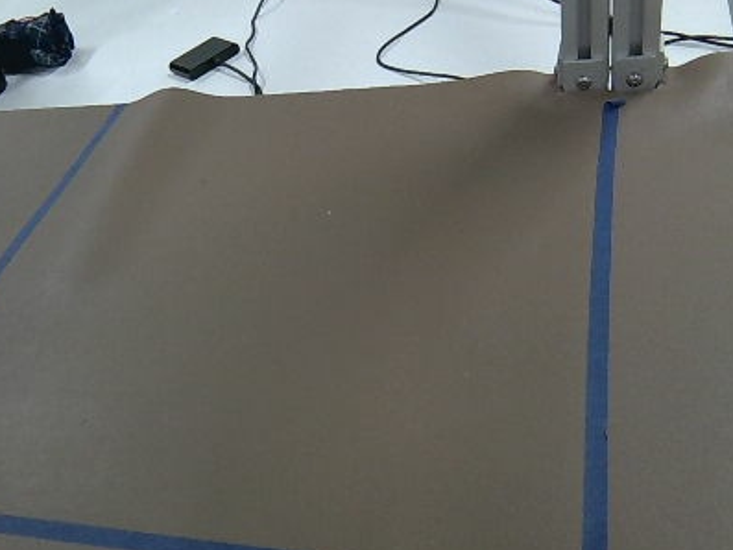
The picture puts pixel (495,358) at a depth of 43.7 centimetres.
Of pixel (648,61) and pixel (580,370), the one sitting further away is pixel (648,61).
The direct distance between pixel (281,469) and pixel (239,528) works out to 3.6 centimetres.
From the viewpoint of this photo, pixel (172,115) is 69.3 centimetres away.
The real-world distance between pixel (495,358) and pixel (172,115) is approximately 38.2 centimetres.
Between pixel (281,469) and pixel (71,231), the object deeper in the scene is pixel (71,231).
